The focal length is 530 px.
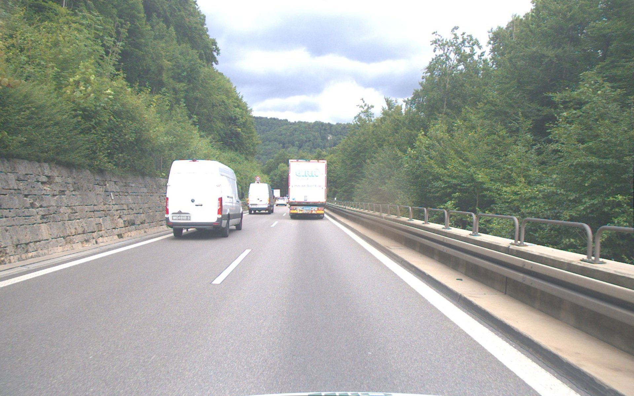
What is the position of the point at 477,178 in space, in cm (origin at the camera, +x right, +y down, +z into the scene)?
(745, -74, 2556)

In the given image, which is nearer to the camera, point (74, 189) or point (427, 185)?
point (74, 189)

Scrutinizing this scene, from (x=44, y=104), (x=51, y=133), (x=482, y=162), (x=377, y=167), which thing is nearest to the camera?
(x=44, y=104)

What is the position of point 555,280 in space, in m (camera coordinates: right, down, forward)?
(2.79, 0.97, 6.37)

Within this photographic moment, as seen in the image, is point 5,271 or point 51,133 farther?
point 51,133

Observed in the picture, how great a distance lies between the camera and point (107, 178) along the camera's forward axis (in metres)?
18.2

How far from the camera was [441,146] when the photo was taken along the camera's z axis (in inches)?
1240

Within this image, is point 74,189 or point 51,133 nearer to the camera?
point 51,133

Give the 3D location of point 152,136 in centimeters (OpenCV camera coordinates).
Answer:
(-664, -216, 2085)

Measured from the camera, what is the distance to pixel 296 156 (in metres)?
35.4

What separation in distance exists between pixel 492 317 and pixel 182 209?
40.2 ft

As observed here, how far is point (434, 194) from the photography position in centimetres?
3050

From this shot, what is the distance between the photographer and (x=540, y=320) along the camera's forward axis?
6.23 m

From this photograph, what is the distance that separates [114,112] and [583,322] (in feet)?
56.5

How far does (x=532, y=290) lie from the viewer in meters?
7.14

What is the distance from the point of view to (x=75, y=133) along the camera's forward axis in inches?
606

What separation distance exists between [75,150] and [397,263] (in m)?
9.87

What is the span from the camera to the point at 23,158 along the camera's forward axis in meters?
12.8

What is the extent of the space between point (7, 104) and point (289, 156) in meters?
23.6

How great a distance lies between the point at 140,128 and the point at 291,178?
15.8 metres

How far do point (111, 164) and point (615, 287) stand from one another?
16.6 metres

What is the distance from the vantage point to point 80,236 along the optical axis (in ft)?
49.0

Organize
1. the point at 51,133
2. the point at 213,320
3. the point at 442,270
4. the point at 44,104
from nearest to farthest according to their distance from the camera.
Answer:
the point at 213,320 < the point at 442,270 < the point at 44,104 < the point at 51,133
